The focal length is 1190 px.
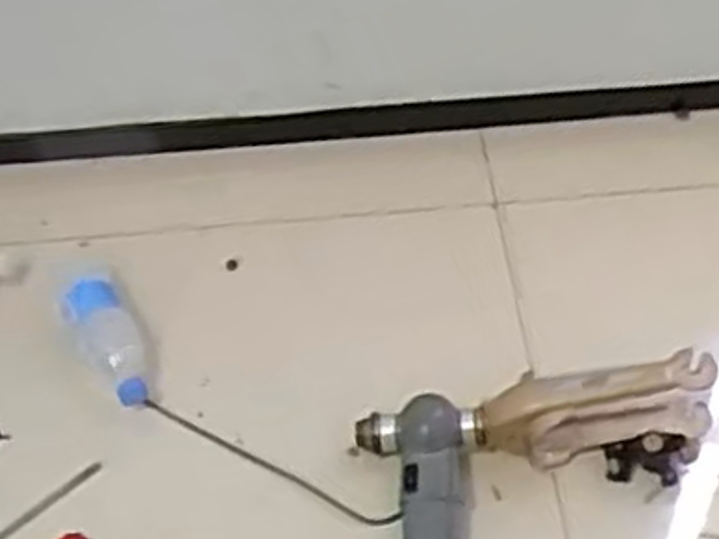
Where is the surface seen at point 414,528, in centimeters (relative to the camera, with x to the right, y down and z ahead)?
(5.5, 25.7, 119.2)

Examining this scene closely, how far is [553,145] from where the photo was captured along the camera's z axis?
152.1 centimetres

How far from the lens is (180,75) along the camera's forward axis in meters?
1.477

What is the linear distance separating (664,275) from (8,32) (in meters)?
0.855

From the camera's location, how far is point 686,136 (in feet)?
5.034

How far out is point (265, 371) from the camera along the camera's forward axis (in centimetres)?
132.7

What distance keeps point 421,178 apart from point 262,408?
1.231ft

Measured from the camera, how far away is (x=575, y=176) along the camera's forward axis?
57.97 inches

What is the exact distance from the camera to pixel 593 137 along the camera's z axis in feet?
5.029

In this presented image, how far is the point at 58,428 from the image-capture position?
126.6cm

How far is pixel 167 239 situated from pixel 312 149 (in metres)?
0.226

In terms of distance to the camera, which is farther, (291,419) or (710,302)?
(710,302)

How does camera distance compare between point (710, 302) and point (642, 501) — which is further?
point (710, 302)

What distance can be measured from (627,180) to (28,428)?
768 mm

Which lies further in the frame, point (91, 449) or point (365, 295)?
point (365, 295)

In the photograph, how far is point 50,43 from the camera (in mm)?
1453

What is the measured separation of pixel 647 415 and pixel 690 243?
0.997 feet

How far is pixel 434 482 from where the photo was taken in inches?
47.18

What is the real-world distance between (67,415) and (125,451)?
0.244 feet

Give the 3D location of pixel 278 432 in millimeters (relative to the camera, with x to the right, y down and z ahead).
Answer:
(-85, 172, 1271)

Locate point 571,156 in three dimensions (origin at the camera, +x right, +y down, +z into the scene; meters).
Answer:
(0.272, -0.145, 1.506)
